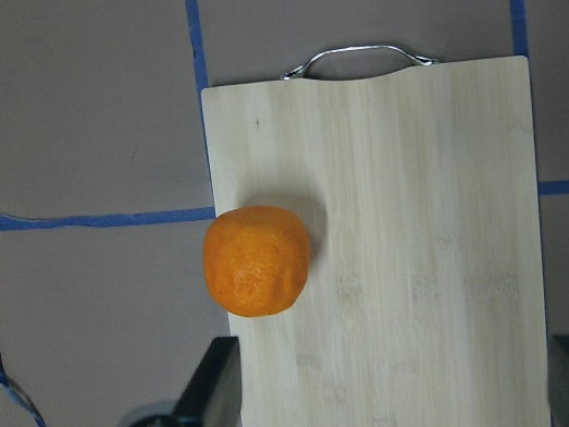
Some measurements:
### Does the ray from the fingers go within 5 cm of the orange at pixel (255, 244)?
No.

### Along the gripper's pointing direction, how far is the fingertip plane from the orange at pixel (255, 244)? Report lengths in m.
0.163 m.

